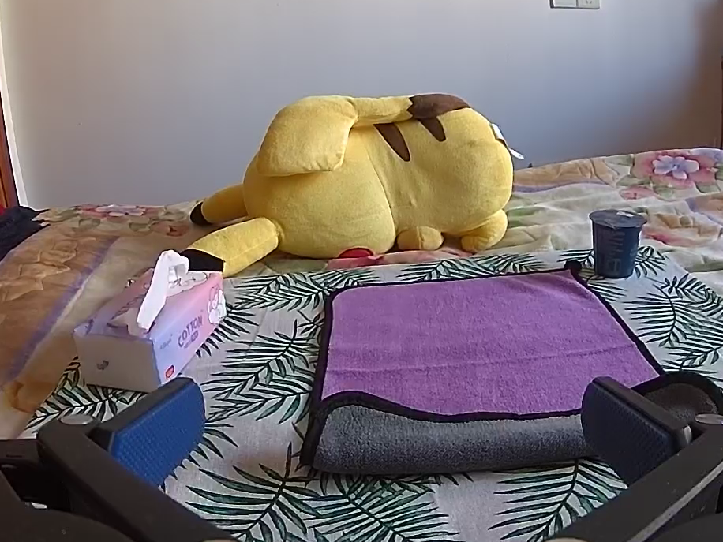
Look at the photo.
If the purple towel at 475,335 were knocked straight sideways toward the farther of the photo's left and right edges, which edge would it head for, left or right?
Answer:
left
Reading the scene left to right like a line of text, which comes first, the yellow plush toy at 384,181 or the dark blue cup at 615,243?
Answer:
the yellow plush toy
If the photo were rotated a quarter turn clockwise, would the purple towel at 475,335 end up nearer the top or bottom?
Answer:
bottom
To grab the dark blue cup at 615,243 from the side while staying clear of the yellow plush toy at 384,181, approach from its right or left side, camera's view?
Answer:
right
